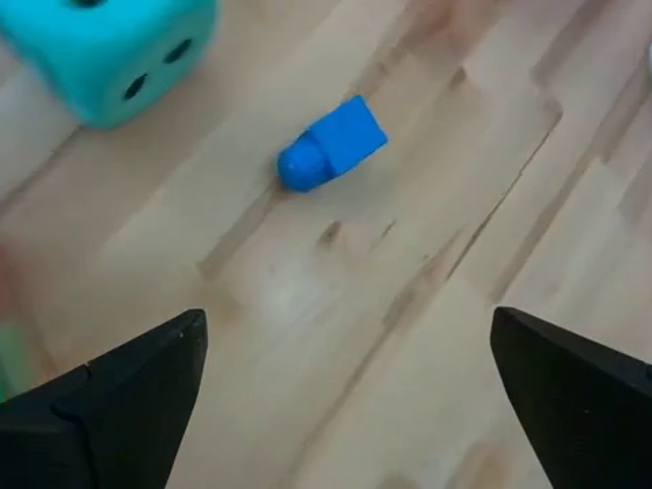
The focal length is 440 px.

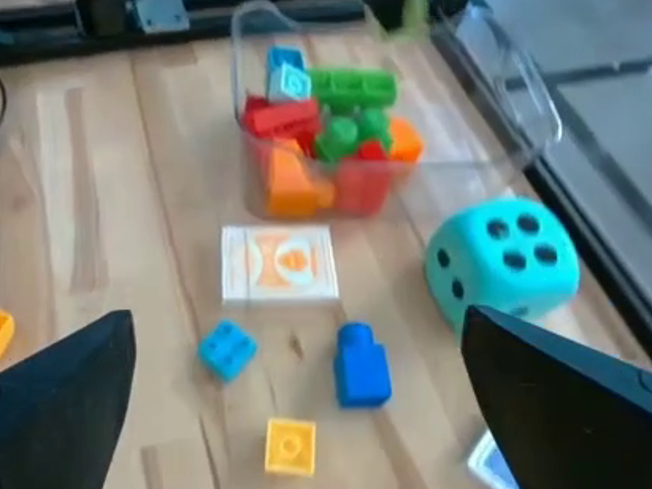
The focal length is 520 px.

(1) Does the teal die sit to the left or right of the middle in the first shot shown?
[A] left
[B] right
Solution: [A]
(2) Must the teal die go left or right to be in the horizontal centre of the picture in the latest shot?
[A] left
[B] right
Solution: [A]
